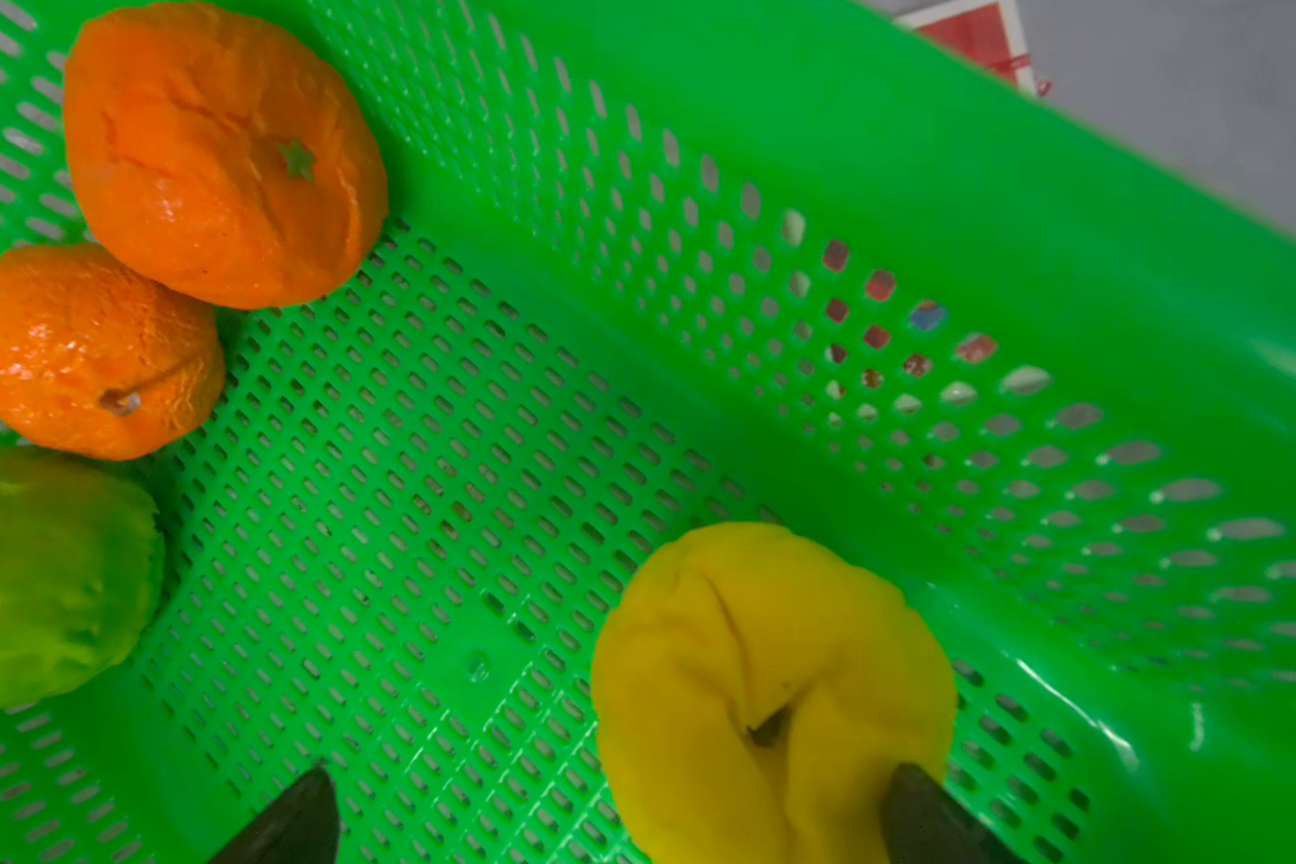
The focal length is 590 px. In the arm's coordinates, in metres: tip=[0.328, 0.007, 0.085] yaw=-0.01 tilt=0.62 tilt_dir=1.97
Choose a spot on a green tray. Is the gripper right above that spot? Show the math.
Green tray: pixel (757, 273)
Going straight down, the gripper lands at: (618, 778)
Offset right in the picture ~ 0.025 m
Offset up in the picture ~ 0.080 m
Picture right, in the arm's axes = (cos(yaw), sin(yaw)) = (cos(-0.01), sin(-0.01)) = (1.000, -0.010)
Picture up, in the arm's axes = (-sin(yaw), cos(yaw)) = (0.010, 1.000)
Move = offset right * picture right + offset up * picture up = 0.025 * (1.000, -0.010) + 0.080 * (0.010, 1.000) = (0.026, 0.080) m
Goal = tip + move = (0.328, 0.007) + (0.026, 0.080) = (0.354, 0.087) m
Distance to move = sqrt(0.026**2 + 0.080**2) = 0.084 m
Lined up (within 0.02 m)? 0.084 >= 0.02, so no
